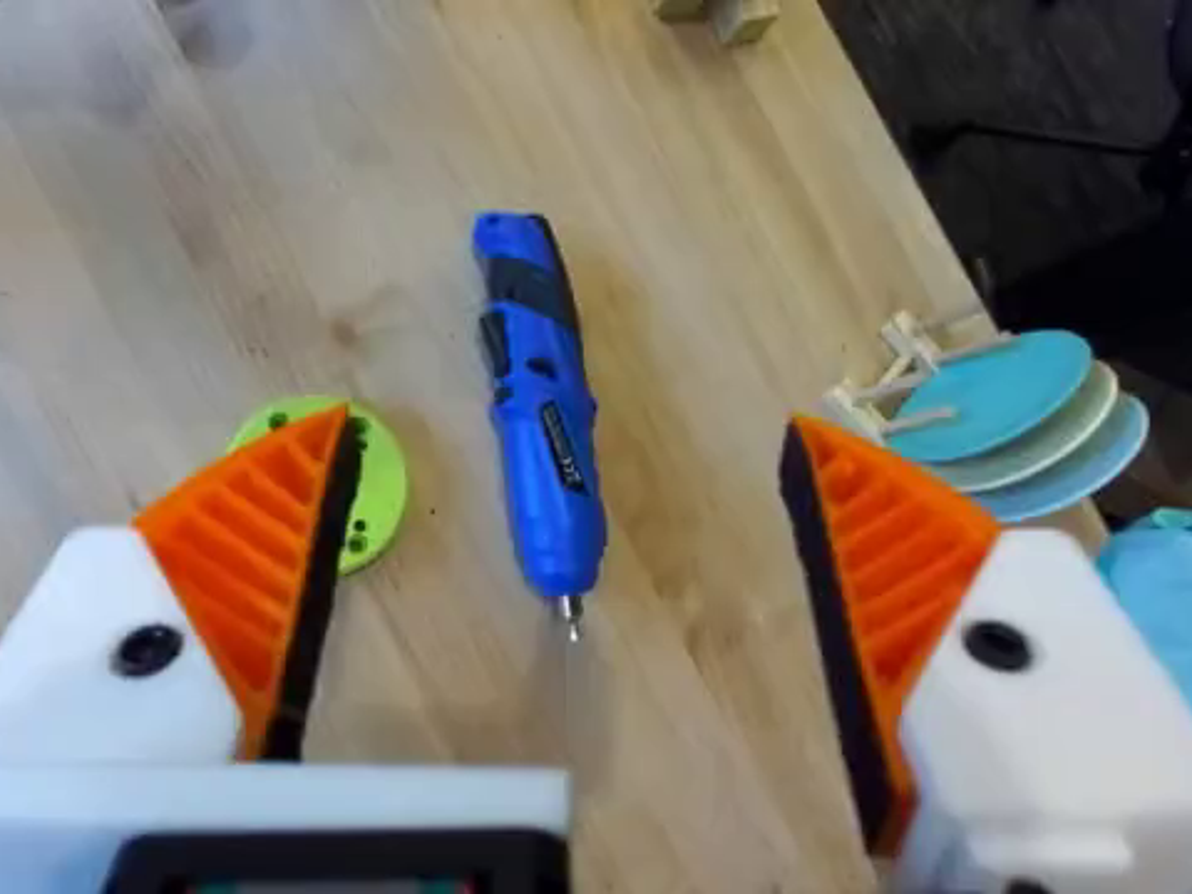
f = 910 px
**Does the screwdriver have a width larger than 3.8 cm? (Y/N)**
Y

**What is the maximum extent of the screwdriver? (Unit: cm)**
22.7 cm

**Straight-line distance, the lime green disc near <381, 492> to the screwdriver near <530, 331>? (Unit: cm)**
11.1 cm

**Quick one: depth of the screwdriver? (Unit: cm)**
46.7 cm

**Please report the distance between the lens and the lime green disc. (Unit: cm)**
44.5 cm

